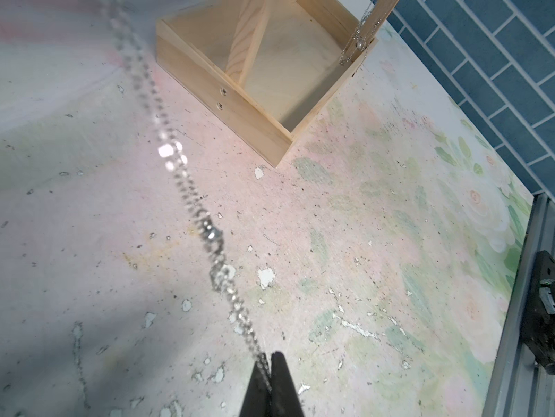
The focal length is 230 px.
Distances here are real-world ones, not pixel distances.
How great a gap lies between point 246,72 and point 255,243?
5.43 inches

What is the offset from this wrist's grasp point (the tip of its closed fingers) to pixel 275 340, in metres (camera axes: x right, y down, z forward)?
(0.001, 0.037, 0.079)

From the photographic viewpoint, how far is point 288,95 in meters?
0.294

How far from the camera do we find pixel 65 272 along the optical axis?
5.35 inches

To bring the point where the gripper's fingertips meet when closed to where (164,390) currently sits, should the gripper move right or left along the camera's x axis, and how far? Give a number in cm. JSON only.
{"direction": "left", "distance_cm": 6.5}

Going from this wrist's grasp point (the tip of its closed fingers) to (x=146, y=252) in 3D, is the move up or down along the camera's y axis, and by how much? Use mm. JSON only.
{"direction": "up", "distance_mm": 27}

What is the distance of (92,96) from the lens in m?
0.190

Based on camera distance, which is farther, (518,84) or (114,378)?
(518,84)

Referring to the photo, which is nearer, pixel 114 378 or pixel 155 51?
pixel 114 378

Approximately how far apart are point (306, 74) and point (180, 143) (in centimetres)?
20.9

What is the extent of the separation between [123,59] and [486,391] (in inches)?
18.47

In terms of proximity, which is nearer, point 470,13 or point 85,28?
point 85,28

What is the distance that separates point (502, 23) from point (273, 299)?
2.165ft

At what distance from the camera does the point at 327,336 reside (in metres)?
0.189

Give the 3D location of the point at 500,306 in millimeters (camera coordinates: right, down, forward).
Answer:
(287, 118, 304)

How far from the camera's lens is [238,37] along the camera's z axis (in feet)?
0.613

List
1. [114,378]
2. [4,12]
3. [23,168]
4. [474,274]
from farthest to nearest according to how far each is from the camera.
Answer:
[474,274] → [4,12] → [23,168] → [114,378]

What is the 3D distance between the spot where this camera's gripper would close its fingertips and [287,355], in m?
0.092

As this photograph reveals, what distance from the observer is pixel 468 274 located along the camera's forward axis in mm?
303

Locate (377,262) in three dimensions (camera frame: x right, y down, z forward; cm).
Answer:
(10.5, 5.4, 24.6)

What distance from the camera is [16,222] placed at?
5.35 inches

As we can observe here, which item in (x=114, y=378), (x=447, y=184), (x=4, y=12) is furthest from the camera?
(x=447, y=184)

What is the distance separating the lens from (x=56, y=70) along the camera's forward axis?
0.186 metres

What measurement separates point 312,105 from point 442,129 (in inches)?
11.56

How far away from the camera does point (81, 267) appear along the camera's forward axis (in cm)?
14.0

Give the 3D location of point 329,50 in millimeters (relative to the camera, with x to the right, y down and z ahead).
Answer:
(78, -227, 379)

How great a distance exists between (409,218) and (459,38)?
0.472 metres
